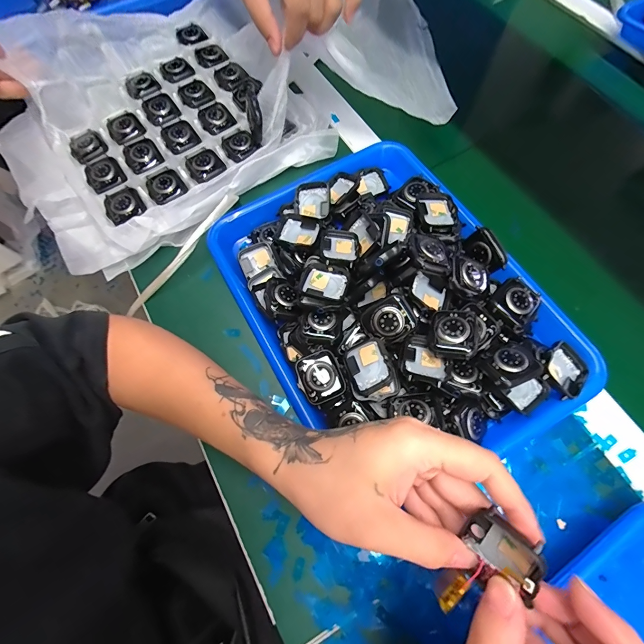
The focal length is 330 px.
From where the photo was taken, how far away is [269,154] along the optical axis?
1.245 feet

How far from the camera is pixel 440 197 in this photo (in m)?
0.34

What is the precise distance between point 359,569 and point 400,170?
1.304ft

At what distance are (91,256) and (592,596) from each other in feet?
1.59

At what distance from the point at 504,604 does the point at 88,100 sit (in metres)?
0.61

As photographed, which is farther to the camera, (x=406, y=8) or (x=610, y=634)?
(x=406, y=8)

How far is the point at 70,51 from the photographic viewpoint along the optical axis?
0.42 m

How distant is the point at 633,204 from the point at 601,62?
22.80 inches

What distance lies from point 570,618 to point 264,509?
0.683 ft

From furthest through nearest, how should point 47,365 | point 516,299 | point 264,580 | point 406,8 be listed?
point 406,8 > point 516,299 > point 264,580 > point 47,365

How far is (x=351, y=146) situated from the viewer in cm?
41.9

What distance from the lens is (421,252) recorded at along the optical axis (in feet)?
0.94

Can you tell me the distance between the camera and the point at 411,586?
0.26m

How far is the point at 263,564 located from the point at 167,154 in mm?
428

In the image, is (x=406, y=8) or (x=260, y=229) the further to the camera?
(x=406, y=8)

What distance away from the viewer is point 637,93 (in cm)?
48.5

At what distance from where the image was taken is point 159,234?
36.1 centimetres

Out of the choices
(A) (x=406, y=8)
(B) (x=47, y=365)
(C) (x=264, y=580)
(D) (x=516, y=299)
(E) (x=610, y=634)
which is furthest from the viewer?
(A) (x=406, y=8)

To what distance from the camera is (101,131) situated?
40.2 cm

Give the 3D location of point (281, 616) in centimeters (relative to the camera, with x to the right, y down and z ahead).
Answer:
(-3.1, 22.7, 25.7)

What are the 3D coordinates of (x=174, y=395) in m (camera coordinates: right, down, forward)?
(-0.106, 0.053, 0.239)

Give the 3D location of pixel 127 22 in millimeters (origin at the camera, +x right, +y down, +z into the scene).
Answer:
(-256, -395, 438)

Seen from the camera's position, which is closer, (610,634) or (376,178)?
(610,634)
